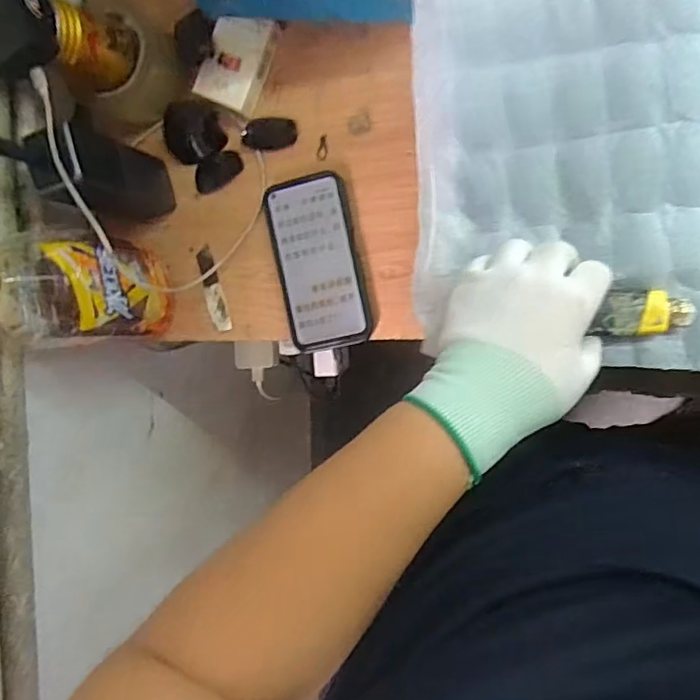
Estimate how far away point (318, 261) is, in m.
0.526
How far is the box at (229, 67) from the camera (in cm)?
53.2
